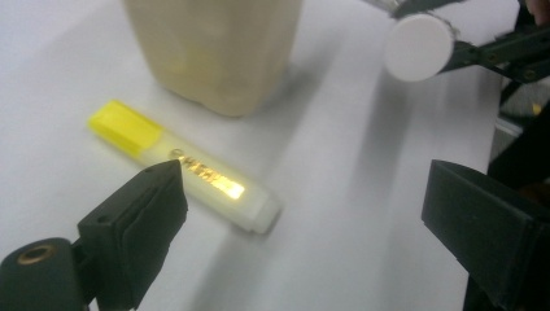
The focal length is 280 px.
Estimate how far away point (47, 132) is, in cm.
16.9
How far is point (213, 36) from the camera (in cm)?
12.7
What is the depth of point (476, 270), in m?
0.07
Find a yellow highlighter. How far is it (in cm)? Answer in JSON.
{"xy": [227, 192], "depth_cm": 15.0}
